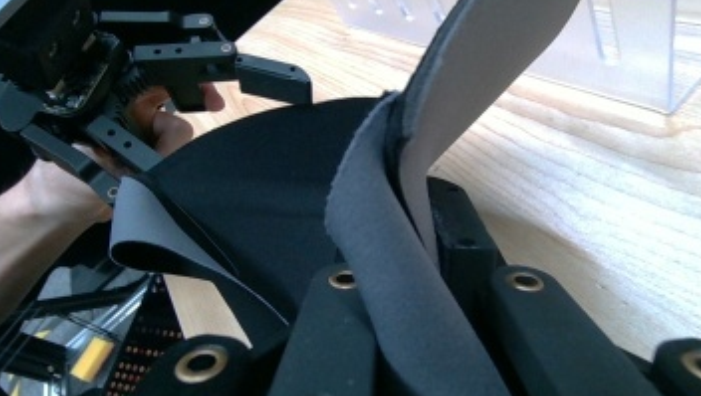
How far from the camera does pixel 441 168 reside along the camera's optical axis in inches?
10.09

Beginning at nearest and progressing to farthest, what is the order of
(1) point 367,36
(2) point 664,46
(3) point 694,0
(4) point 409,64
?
1. (2) point 664,46
2. (3) point 694,0
3. (4) point 409,64
4. (1) point 367,36

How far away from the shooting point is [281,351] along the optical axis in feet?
0.229

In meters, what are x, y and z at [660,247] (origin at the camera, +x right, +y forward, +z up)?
(0.129, 0.172, -0.021)

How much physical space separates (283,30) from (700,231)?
1.418 ft

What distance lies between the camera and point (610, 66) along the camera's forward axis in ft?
0.669

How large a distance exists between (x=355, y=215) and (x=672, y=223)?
0.169 metres

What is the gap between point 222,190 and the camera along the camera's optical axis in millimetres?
198

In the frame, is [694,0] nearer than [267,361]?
No

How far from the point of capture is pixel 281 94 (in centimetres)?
21.8

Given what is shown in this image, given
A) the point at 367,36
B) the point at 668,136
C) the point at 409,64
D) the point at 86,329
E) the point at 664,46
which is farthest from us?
the point at 86,329

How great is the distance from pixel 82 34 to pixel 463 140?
20.4 centimetres

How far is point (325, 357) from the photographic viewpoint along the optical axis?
0.199 feet

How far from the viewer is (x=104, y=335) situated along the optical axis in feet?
4.361

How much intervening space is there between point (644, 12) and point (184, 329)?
302 mm

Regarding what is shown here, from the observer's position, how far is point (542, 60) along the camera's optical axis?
0.787 ft

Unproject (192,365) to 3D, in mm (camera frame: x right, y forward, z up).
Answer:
(-22, 62, -24)

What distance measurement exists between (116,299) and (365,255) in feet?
4.527

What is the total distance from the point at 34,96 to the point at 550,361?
22.4cm

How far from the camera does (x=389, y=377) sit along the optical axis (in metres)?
0.062

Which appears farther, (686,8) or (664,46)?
(686,8)

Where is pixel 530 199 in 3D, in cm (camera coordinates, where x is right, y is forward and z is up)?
(9.1, 21.4, -0.1)

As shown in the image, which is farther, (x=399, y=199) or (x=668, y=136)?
(x=668, y=136)
